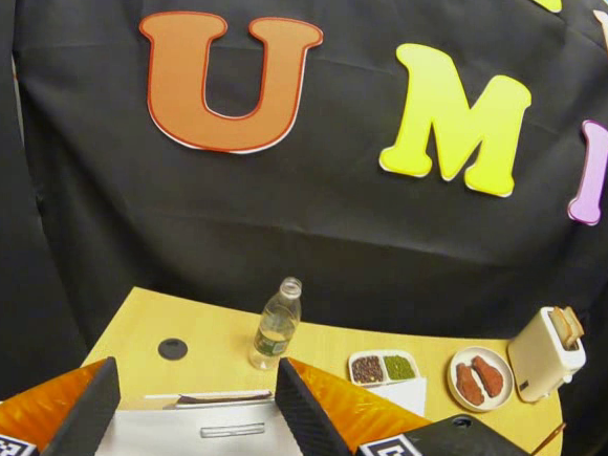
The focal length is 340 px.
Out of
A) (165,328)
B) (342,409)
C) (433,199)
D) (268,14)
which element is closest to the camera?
(342,409)

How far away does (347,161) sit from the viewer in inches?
24.21

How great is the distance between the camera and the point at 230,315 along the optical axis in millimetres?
618

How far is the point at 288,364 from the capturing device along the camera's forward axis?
0.493 feet

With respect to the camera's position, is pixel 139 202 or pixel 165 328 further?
pixel 139 202

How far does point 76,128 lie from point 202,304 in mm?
474

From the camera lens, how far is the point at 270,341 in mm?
485

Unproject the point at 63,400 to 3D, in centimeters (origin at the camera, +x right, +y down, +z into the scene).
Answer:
(-8.4, 7.6, 8.5)

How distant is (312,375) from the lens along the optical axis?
0.459 ft

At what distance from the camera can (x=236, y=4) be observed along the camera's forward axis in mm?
454

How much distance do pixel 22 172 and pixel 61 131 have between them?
0.128 m

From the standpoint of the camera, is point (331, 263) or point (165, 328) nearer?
point (165, 328)

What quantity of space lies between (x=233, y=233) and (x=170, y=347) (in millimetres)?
278

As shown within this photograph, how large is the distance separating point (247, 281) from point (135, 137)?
408 mm

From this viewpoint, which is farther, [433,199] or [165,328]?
[433,199]

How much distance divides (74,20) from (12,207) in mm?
449

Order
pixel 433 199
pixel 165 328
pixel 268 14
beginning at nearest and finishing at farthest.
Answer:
pixel 268 14 → pixel 165 328 → pixel 433 199

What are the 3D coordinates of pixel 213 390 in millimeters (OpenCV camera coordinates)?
(-127, 295, 461)

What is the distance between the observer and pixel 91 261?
2.150ft

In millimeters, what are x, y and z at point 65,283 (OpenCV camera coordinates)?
(-584, 164, 669)

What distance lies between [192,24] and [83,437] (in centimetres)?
63.2

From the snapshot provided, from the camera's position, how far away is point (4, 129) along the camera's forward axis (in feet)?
1.354

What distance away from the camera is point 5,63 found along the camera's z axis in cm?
35.8
